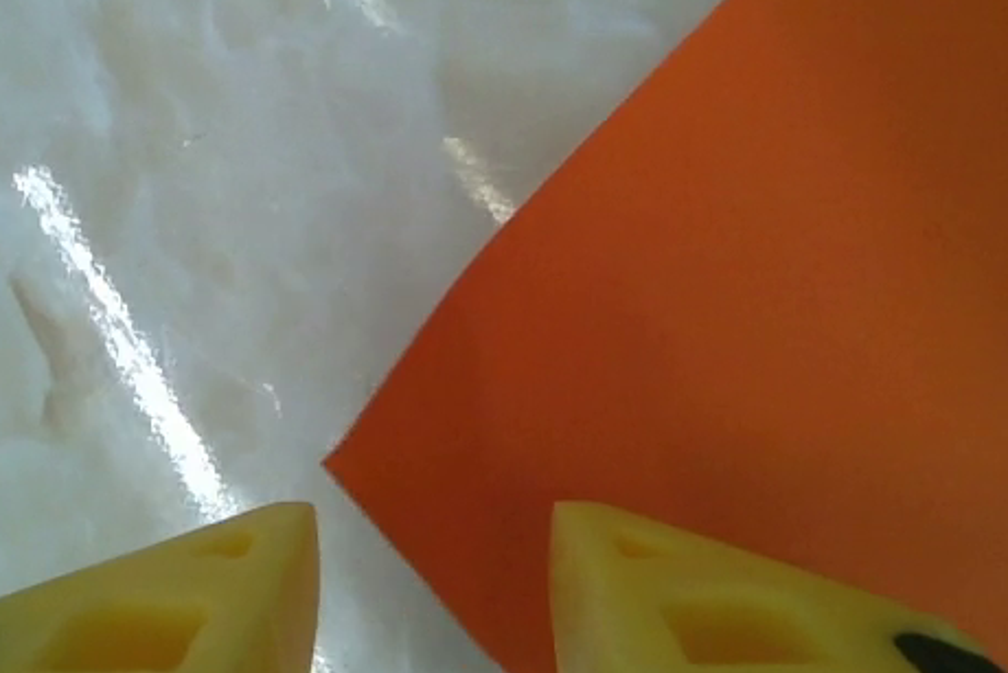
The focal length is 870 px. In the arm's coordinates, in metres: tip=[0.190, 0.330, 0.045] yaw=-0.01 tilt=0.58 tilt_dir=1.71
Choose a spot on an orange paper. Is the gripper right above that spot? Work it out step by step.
Orange paper: at (809, 318)
Going straight down, the gripper lands at: (458, 486)
Offset right in the image ≈ 0.051 m
Offset up in the image ≈ 0.024 m
Image right, in the arm's axes = (cos(yaw), sin(yaw)) = (cos(-0.01), sin(-0.01)) = (1.000, -0.010)
Image up, in the arm's axes = (-sin(yaw), cos(yaw)) = (0.010, 1.000)
Move = offset right × image right + offset up × image up = 0.051 × (1.000, -0.010) + 0.024 × (0.010, 1.000) = (0.051, 0.023) m
Goal = tip + move = (0.190, 0.330) + (0.051, 0.023) = (0.241, 0.353) m
Distance to move = √(0.051² + 0.023²) = 0.056 m
Lined up (within 0.02 m)? 0.056 ≥ 0.02, so no
